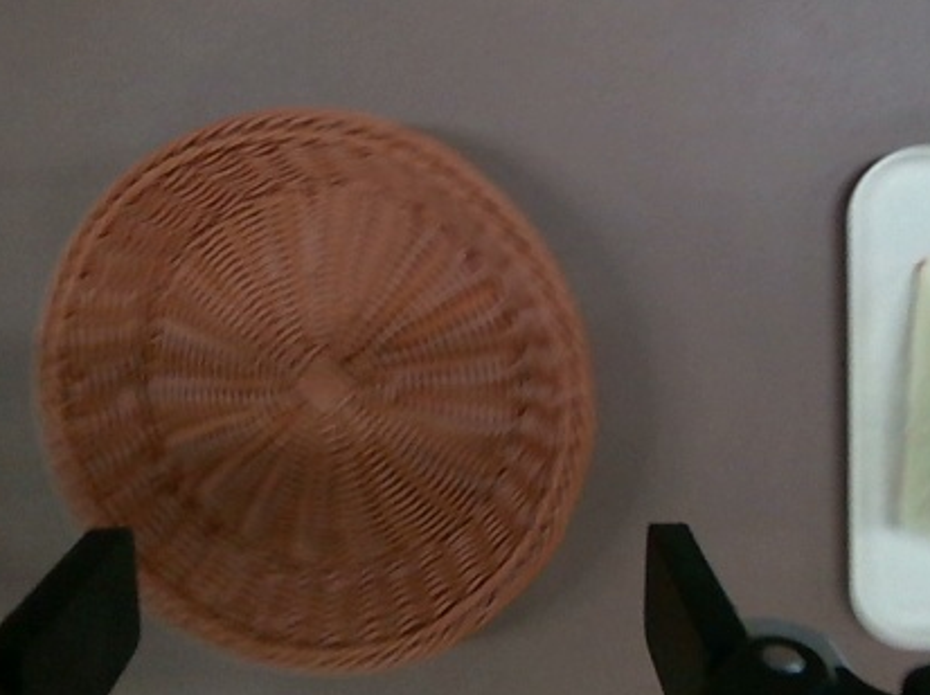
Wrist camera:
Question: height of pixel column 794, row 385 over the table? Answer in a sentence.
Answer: Relative to the table, the height of pixel column 794, row 385 is 0.0 inches.

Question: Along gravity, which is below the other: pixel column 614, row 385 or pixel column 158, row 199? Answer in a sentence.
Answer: Of pixel column 614, row 385 and pixel column 158, row 199, pixel column 614, row 385 is lower.

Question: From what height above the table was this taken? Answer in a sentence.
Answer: The lens's height over the table is 18.6 inches.

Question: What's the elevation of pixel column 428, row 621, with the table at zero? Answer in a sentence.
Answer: Measured up from the table, pixel column 428, row 621 is at 2.0 inches.

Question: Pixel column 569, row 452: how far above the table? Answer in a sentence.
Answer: Pixel column 569, row 452 is 2.1 inches above the table.

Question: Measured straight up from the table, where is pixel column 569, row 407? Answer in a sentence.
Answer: Measured up from the table, pixel column 569, row 407 is at 2.0 inches.

